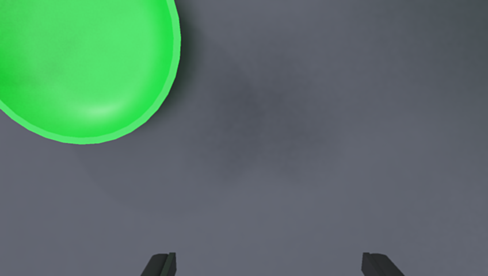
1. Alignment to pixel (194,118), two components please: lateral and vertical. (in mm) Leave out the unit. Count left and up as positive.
+35, +42
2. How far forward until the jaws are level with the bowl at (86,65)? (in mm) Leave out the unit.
58
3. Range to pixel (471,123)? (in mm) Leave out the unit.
155
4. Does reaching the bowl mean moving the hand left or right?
left
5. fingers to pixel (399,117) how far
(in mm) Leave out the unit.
101
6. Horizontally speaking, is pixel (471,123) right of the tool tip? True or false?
true
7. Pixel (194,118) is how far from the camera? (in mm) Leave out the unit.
157
